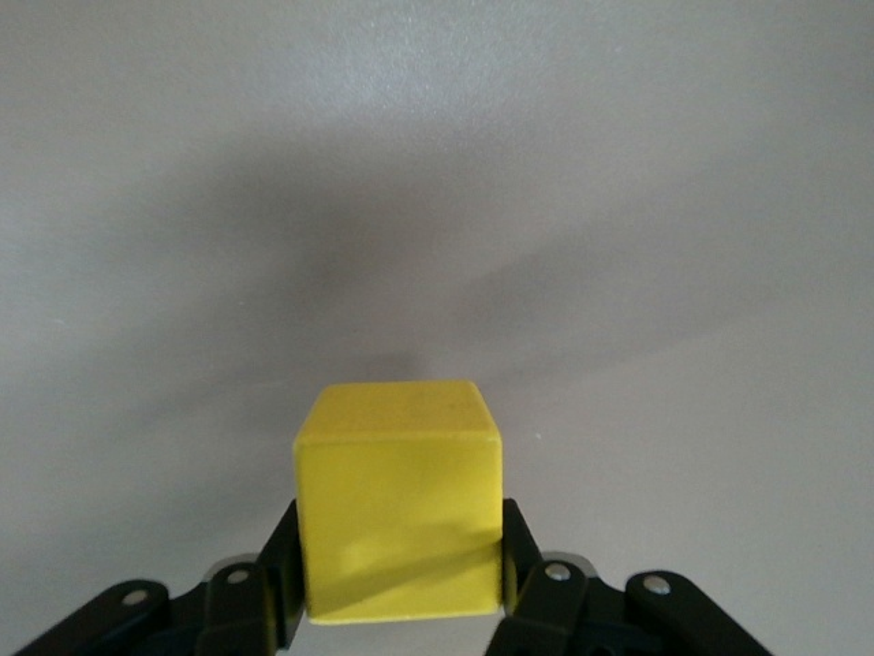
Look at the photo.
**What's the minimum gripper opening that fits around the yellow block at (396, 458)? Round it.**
approx. 5 cm

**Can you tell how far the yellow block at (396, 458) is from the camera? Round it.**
approx. 12 cm

